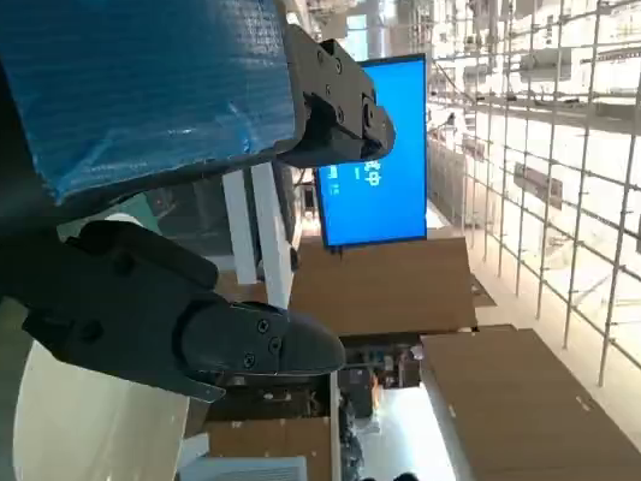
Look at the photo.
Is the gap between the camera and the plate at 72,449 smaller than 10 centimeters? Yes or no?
No.
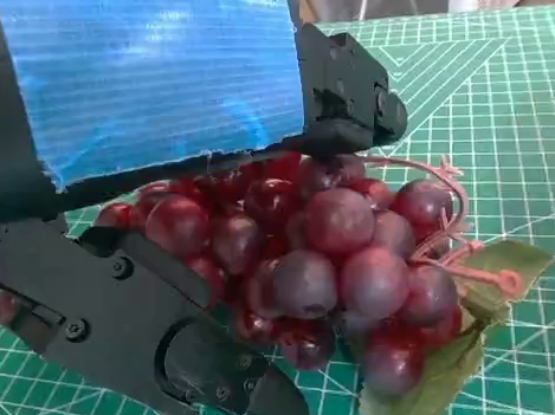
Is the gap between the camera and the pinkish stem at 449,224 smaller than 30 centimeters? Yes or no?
Yes.
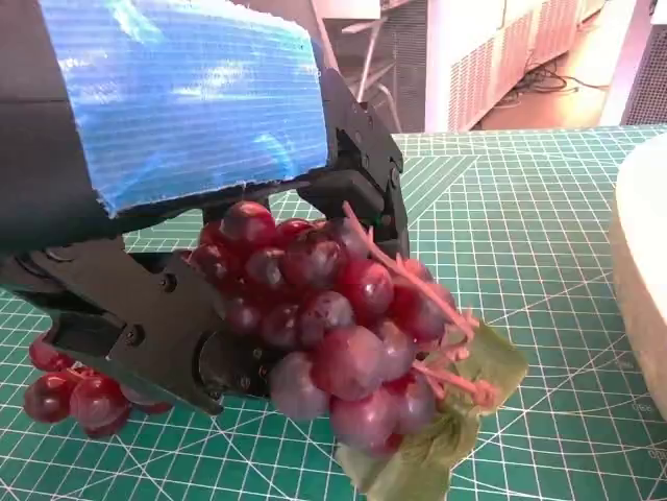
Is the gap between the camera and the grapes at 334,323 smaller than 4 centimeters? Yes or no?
No.
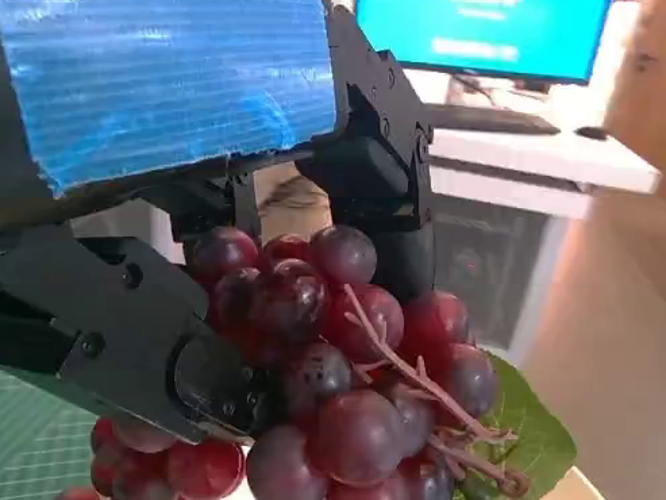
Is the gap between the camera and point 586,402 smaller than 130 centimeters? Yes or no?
No.
